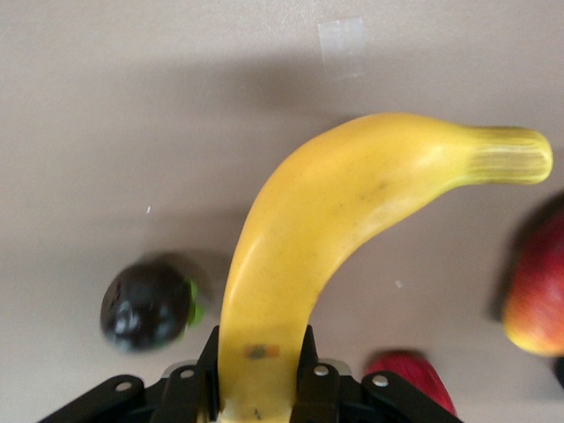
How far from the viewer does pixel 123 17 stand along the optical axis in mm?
183

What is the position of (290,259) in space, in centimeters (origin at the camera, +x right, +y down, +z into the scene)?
(0.2, 1.5, 11.3)

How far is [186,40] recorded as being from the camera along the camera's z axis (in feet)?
0.617

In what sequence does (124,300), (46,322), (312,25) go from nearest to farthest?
(312,25) < (124,300) < (46,322)

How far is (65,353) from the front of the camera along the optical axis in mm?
311

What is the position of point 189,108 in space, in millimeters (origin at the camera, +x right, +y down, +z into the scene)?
(-57, -64, 205)

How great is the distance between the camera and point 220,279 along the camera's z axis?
0.265 metres

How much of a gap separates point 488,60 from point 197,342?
0.971 feet

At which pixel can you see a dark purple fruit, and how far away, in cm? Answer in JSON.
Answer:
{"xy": [145, 304], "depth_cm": 21.5}

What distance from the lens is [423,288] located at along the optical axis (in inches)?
10.42

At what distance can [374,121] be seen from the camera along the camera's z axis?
0.120 metres

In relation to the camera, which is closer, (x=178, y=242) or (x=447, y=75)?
(x=447, y=75)

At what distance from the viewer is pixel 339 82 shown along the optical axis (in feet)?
0.645

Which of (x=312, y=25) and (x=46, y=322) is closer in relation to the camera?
(x=312, y=25)

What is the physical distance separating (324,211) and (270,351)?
54 mm

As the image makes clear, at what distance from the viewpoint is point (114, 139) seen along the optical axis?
0.706 feet

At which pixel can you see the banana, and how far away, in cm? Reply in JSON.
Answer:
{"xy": [334, 221], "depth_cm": 11.0}

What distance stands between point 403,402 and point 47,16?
0.806ft

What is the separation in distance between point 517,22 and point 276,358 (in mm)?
208
